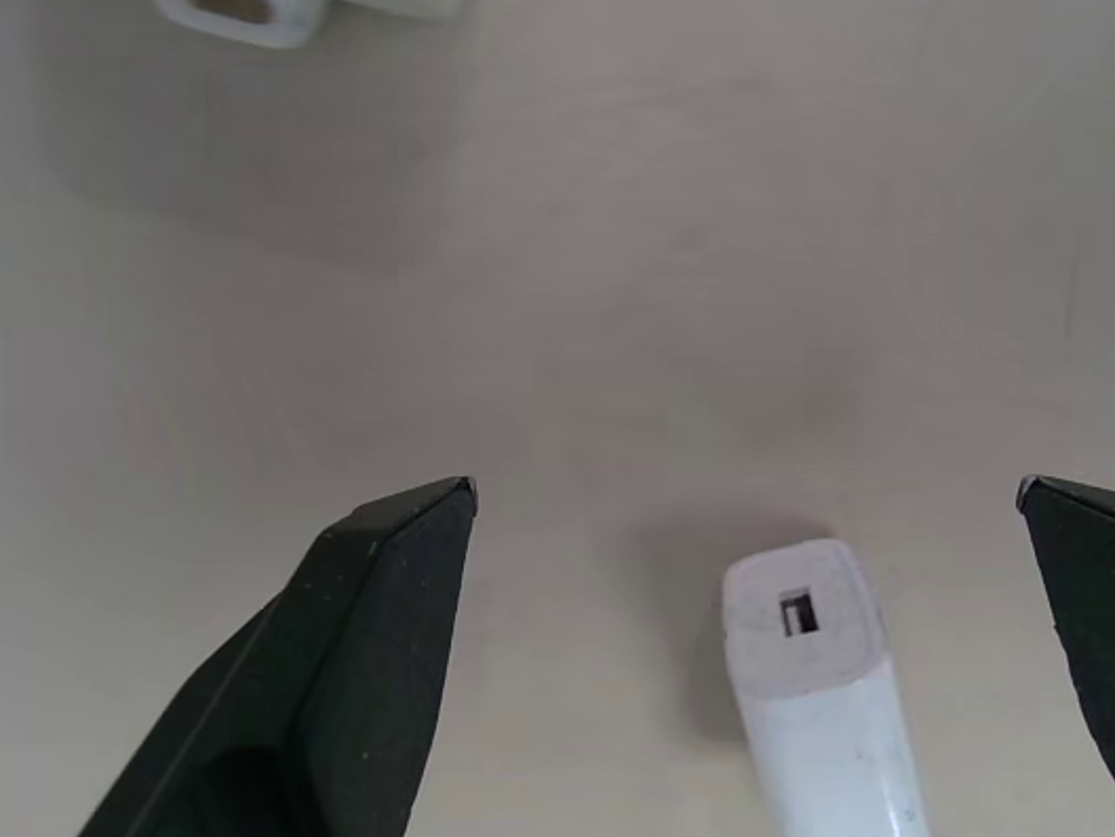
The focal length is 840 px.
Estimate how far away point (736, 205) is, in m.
0.126
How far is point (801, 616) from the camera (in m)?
0.128
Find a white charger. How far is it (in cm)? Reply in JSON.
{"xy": [827, 745], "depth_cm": 12.3}
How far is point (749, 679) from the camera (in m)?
0.125
